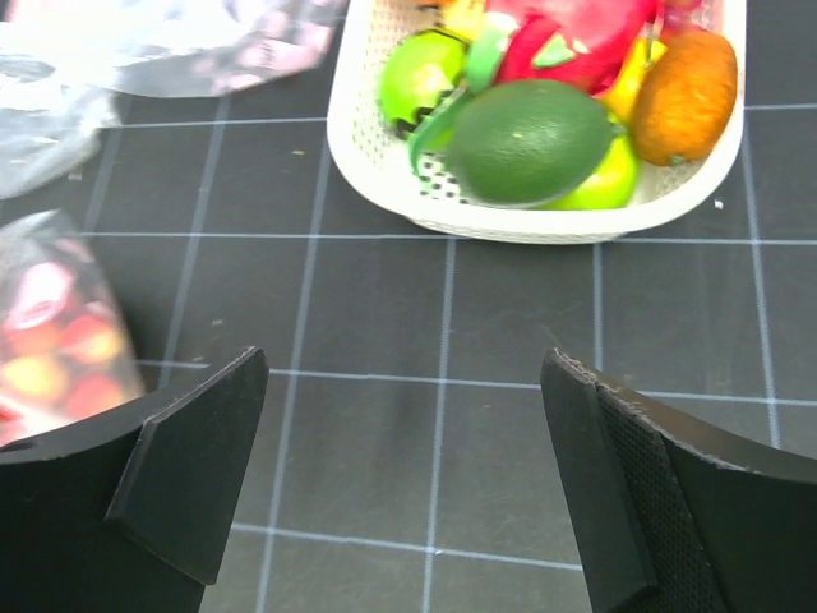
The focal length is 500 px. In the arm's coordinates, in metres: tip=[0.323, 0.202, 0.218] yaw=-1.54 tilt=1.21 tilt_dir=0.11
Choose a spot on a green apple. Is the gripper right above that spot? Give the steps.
Green apple: pixel (608, 188)
Spot straight below the gripper: (462, 429)
Error right in the picture ~ 0.095 m
Error up in the picture ~ 0.130 m
Picture right, in the arm's axes = (cos(yaw), sin(yaw)) = (cos(-1.54), sin(-1.54)) = (0.031, -1.000)
Picture up, in the arm's axes = (-sin(yaw), cos(yaw)) = (1.000, 0.031)
Move = error right * picture right + error up * picture up = 0.095 * (0.031, -1.000) + 0.130 * (1.000, 0.031) = (0.133, -0.091) m
Target = tip + move = (0.323, 0.202) + (0.133, -0.091) = (0.456, 0.111) m
Length of the move = sqrt(0.133**2 + (-0.091)**2) = 0.161 m
Lined up (within 0.02 m)? 0.161 >= 0.02, so no
